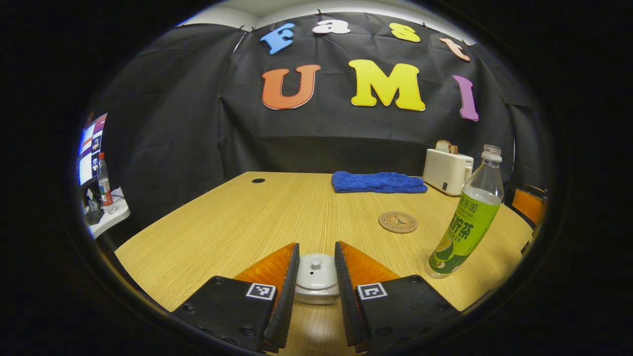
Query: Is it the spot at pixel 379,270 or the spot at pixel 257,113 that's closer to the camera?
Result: the spot at pixel 379,270
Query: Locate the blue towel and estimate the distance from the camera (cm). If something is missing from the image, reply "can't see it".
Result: 378,182, 50 cm
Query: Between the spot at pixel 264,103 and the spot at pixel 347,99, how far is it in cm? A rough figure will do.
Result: 40 cm
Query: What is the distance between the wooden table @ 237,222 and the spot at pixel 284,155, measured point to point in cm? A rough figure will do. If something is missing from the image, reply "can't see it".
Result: 48 cm
